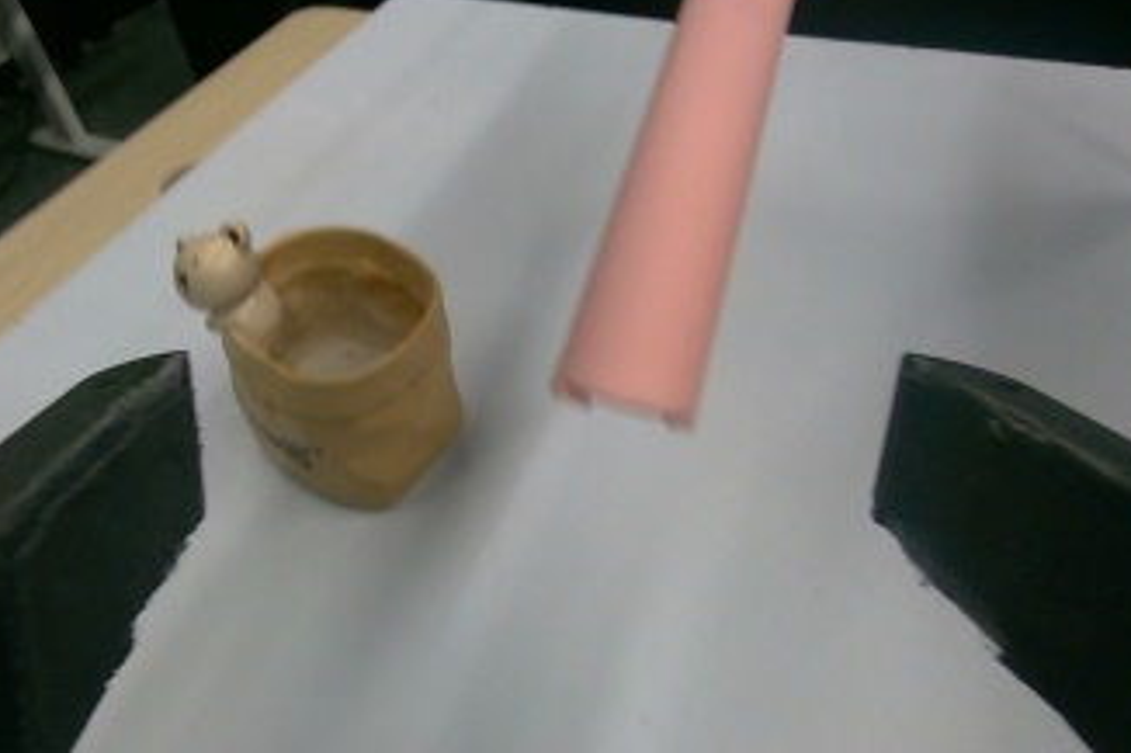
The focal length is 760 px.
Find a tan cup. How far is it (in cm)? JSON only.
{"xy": [345, 379], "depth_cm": 22.5}
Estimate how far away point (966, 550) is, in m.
0.078
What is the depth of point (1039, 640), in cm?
7.1
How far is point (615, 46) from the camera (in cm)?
50.7
